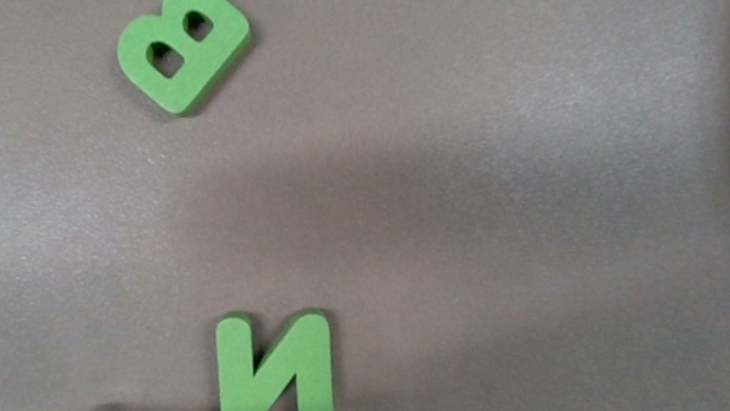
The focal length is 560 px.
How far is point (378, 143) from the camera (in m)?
0.152
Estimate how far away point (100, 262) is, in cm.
15.3
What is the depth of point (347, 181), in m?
0.152
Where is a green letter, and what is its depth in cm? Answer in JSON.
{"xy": [299, 356], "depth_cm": 14.7}
